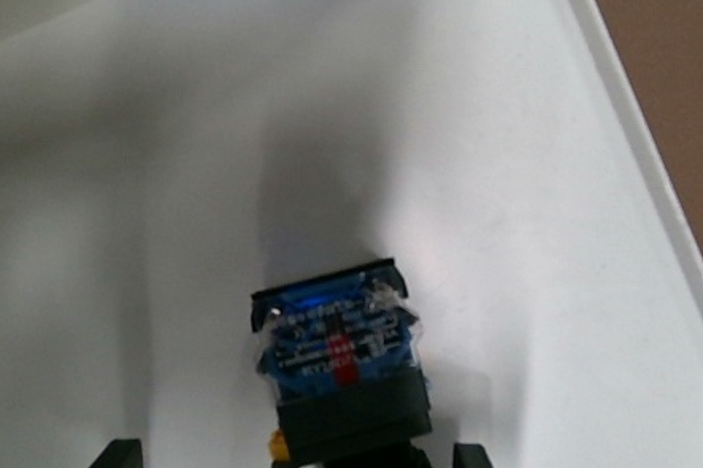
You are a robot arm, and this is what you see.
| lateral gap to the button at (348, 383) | Right 1.2 cm |
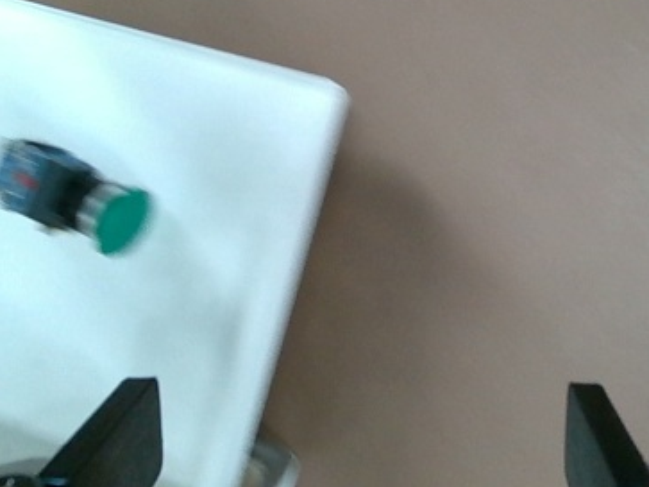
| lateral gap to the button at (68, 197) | Left 16.6 cm |
